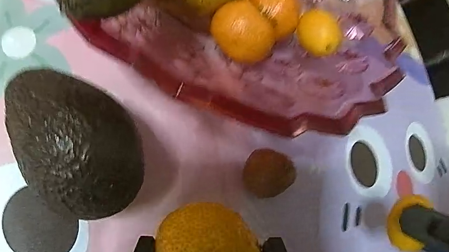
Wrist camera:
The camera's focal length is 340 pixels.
**Hauling the dark avocado over to the small brown fruit at (268, 173), which side of the dark avocado is the trailing side, right or left?**
left

**If the picture were reflected across its vertical centre line, is the small brown fruit at (268, 173) then to the left or right of the dark avocado?**
left

**Sorting items by how far they are from the camera, closest first, does the dark avocado come after the small brown fruit at (268, 173)?**
no

**If the small brown fruit at (268, 173) and the dark avocado were towed in a line straight toward the camera, would the small brown fruit at (268, 173) be in front?**
no

